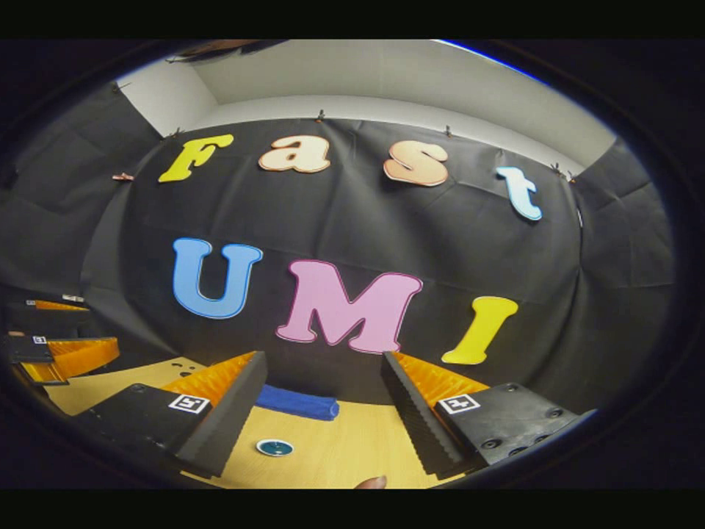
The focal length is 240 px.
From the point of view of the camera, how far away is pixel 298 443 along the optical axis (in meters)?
0.478

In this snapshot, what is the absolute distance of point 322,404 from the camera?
2.245ft

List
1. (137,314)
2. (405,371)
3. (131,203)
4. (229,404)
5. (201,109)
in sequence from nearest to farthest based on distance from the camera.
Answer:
(229,404), (405,371), (137,314), (131,203), (201,109)

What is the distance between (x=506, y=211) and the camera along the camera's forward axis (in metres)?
0.790

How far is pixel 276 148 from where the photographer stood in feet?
2.807

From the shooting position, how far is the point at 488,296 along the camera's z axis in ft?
2.279

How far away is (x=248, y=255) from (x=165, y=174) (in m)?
0.777

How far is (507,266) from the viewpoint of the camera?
2.377 feet

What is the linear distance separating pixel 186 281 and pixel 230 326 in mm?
252

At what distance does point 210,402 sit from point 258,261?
2.278 ft

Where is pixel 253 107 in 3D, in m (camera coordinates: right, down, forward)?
(-0.866, -1.703, 1.596)

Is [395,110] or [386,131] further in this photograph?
[395,110]

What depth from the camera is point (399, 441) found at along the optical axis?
0.550 m

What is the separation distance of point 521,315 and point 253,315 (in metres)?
0.940

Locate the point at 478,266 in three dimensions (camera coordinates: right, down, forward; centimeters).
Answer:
(43.3, 0.4, 72.2)

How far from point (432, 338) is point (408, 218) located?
17.56 inches

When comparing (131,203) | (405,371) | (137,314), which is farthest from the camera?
(131,203)

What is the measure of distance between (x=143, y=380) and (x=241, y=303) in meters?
0.546

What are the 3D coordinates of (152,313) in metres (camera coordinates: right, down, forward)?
(-0.780, 0.217, 0.654)

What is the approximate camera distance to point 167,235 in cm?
71.7

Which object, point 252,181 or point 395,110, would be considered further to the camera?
point 395,110

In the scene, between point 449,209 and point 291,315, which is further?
point 449,209

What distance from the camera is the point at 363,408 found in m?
0.792
